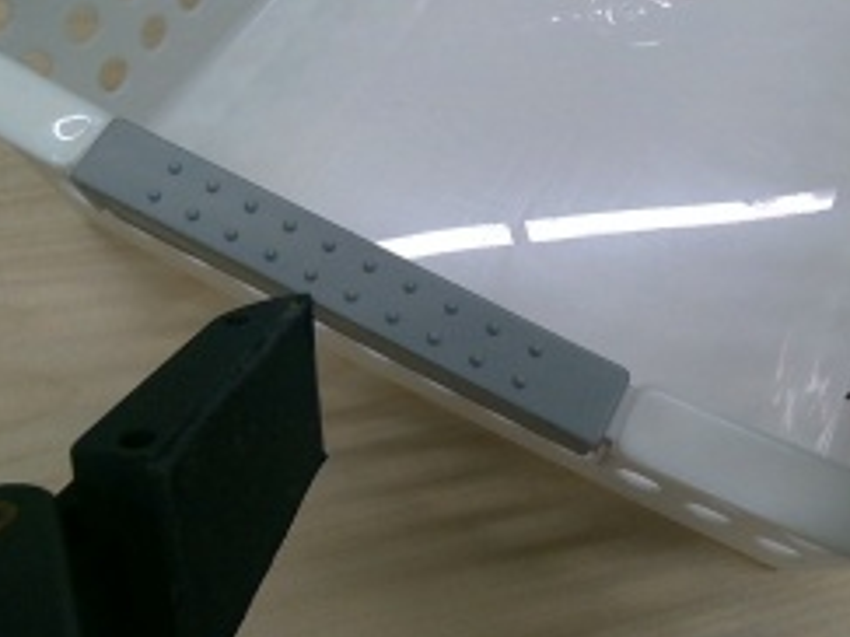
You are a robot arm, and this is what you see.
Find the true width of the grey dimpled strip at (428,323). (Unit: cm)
~1.1 cm
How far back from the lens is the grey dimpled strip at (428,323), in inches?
~4.1 in
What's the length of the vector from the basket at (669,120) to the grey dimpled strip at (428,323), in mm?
~137 mm
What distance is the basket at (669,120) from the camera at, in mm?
~217 mm
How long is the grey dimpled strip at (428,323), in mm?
~81 mm
